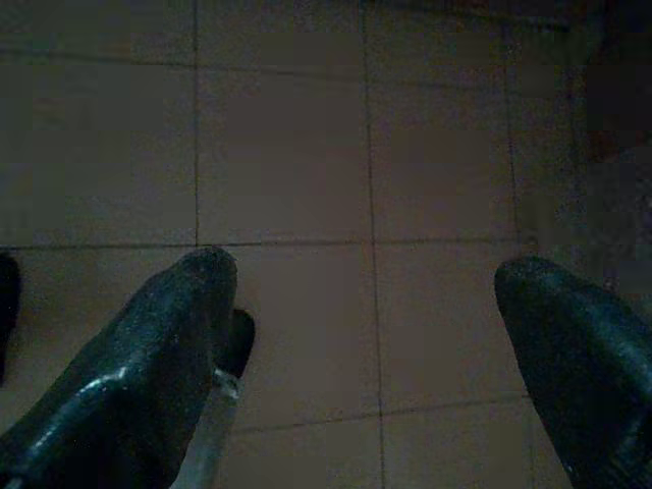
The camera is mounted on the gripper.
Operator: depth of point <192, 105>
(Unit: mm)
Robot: 693 millimeters
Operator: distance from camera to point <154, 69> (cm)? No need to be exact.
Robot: 68 centimeters
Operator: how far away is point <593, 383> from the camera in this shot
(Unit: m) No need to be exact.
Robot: 0.07 meters
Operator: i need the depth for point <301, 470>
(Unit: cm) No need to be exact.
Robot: 70 centimeters
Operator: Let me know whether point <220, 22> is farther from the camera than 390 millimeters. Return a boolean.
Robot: True
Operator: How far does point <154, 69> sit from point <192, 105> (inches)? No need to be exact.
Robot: 3 inches
